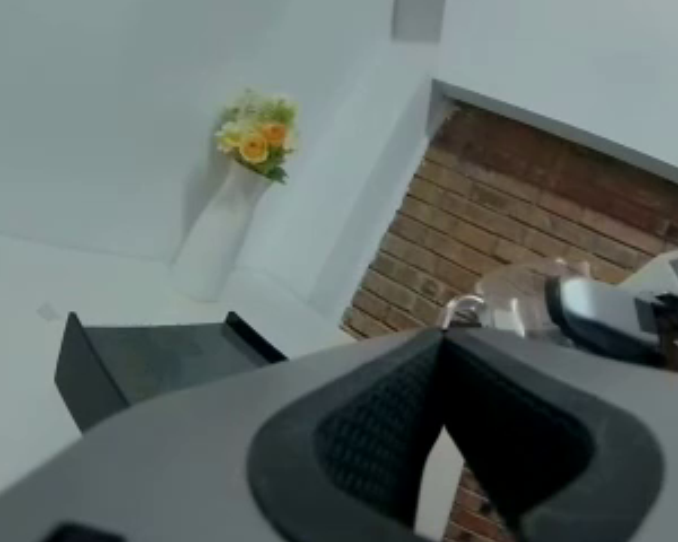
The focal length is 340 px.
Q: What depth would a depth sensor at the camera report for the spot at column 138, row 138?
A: Its depth is about 47.7 centimeters.
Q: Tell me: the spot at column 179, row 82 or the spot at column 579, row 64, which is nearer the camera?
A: Going with the spot at column 179, row 82.
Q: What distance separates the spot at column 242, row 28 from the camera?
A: Estimated at 47.8 centimeters.
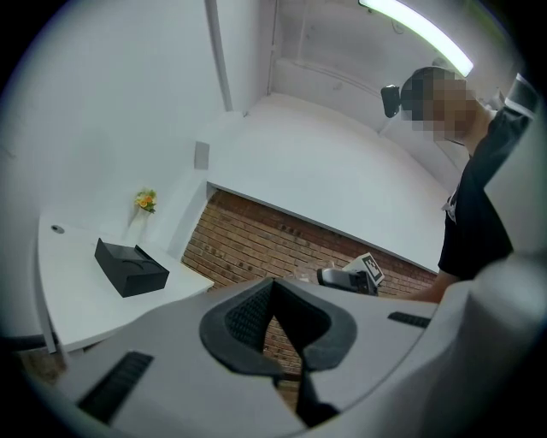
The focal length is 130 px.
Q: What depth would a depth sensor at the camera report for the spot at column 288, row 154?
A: Its depth is about 108.9 centimeters.
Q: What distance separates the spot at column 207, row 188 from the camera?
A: Estimated at 102.7 centimeters.
